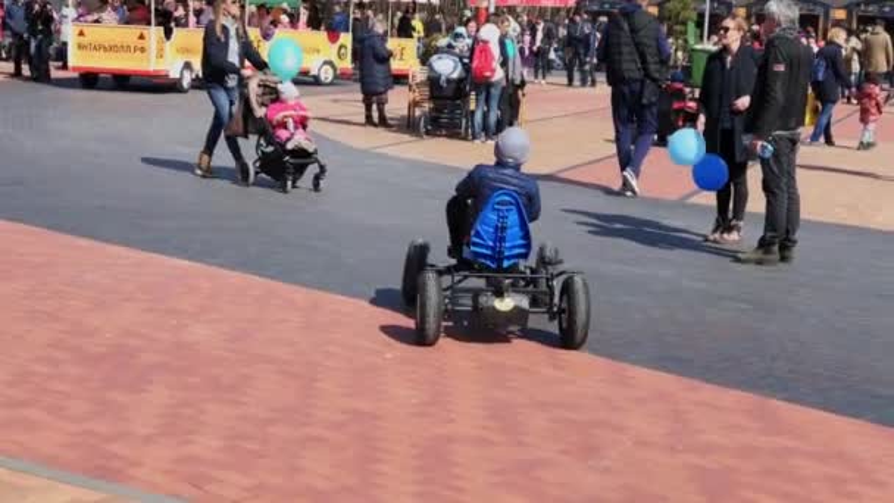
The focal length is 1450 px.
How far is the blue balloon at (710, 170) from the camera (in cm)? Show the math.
Endpoints: (710, 153), (710, 191)
Actual span ≈ 29.1 cm
Apparent span = 191 − 153 = 38 px
Distance = focal length × actual span ÷ apparent span = 1450 × 29.1 ÷ 38 = 1110.4 cm
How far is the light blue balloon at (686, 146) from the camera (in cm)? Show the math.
Endpoints: (666, 146), (705, 146)
Actual span ≈ 29.4 cm
Apparent span = 705 − 666 = 39 px
Distance = focal length × actual span ÷ apparent span = 1450 × 29.4 ÷ 39 = 1093.1 cm
